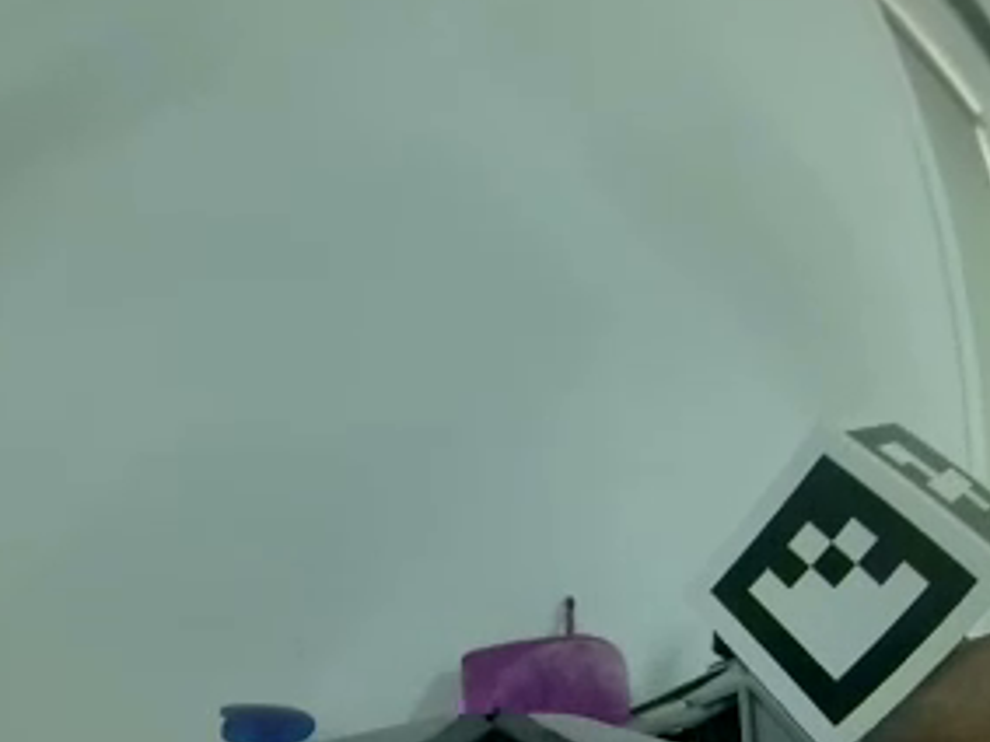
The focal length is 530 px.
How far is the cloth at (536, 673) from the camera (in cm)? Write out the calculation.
Actual size ≈ 8.4 cm
Endpoints: (465, 670), (629, 679)
Apparent size = √((629 - 465)² + (679 - 670)²) = 164 px
Depth = focal length × actual size / apparent size = 530 × 8.4 / 164 = 27.1 cm
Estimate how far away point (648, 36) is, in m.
0.384
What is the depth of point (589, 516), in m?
0.317
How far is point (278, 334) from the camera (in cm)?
25.5
